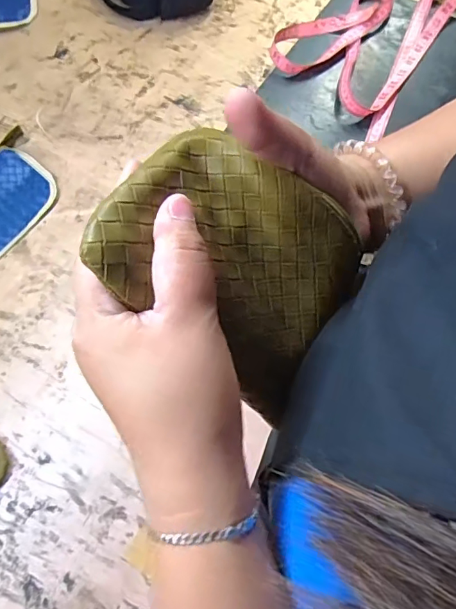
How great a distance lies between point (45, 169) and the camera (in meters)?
0.585

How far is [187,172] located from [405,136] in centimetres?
15.6

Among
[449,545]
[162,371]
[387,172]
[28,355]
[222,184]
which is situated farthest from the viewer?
[28,355]

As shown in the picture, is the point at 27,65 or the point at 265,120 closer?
the point at 265,120

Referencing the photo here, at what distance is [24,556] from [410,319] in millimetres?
460

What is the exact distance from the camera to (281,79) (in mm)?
594

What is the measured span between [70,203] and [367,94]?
1.386 ft

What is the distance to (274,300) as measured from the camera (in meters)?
0.246

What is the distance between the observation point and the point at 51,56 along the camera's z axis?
0.635 meters

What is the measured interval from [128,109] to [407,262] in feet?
1.685

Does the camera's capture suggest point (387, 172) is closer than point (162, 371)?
No

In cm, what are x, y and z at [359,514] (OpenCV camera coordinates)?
(4.7, 7.3, 17.7)

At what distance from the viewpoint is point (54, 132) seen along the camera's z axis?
0.609 m

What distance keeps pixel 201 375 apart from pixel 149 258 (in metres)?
0.054

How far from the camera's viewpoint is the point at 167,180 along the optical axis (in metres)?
0.212

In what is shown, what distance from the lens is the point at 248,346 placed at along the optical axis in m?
0.239

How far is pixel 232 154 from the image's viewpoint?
223 mm

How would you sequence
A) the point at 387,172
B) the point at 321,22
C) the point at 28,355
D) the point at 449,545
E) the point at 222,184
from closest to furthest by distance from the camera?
1. the point at 449,545
2. the point at 222,184
3. the point at 387,172
4. the point at 28,355
5. the point at 321,22

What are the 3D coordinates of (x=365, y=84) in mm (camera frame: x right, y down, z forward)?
(189, -302, 605)

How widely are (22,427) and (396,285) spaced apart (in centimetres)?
44.1

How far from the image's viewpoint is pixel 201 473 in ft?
0.642

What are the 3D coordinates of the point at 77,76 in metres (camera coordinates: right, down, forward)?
(-0.214, -0.325, 0.625)

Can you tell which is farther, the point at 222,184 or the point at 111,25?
the point at 111,25
